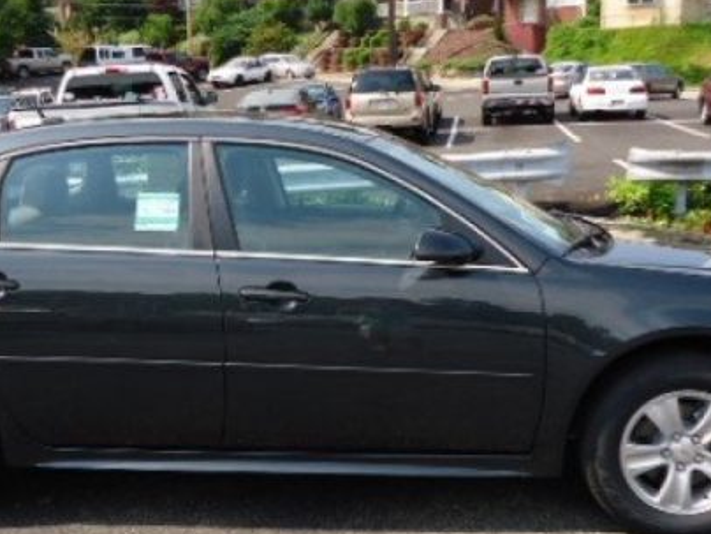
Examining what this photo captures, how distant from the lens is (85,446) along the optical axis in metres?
3.95

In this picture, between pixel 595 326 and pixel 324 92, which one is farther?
pixel 324 92

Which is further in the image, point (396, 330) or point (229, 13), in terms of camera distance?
point (229, 13)

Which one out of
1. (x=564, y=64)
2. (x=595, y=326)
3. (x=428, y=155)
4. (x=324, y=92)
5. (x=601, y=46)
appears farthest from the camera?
(x=601, y=46)

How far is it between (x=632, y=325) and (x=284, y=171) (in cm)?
144

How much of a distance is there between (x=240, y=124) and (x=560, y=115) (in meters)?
26.6

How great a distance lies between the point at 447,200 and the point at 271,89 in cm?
1910

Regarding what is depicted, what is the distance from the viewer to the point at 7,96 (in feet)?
81.8

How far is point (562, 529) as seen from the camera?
12.9ft

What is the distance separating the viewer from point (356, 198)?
3.94 metres

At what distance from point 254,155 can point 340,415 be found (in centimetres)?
107

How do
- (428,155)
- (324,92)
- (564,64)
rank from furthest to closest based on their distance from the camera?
(564,64)
(324,92)
(428,155)

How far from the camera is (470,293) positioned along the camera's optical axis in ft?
12.4

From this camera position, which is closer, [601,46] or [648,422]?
[648,422]

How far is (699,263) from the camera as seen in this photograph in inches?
158

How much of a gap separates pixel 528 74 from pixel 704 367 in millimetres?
23540

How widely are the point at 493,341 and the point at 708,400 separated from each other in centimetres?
82

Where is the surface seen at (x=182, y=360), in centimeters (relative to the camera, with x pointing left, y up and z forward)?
(66, -35, 381)

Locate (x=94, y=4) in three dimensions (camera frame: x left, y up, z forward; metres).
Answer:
(19.49, 19.55, 74.87)

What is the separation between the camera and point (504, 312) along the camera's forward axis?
3752mm

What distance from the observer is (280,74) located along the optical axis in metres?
53.5

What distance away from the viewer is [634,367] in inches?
150

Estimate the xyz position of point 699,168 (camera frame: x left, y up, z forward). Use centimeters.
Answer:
(-307, 88, 923)
